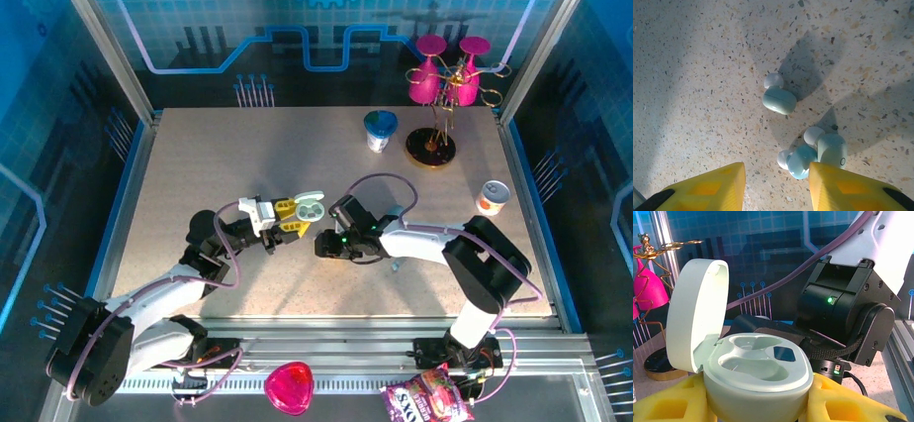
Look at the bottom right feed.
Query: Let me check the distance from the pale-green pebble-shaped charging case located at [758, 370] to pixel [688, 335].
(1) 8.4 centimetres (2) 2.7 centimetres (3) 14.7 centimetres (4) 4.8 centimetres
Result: 2
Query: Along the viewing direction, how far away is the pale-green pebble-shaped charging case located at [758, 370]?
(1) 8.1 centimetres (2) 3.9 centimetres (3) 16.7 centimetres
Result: 1
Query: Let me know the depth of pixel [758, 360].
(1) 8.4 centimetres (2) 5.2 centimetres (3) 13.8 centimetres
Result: 1
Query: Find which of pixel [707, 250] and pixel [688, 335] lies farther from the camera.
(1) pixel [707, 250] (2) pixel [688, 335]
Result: 1
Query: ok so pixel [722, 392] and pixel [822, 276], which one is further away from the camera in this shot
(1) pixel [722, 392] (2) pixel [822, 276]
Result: 2
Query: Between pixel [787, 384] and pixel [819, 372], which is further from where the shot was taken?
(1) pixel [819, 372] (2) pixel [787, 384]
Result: 1
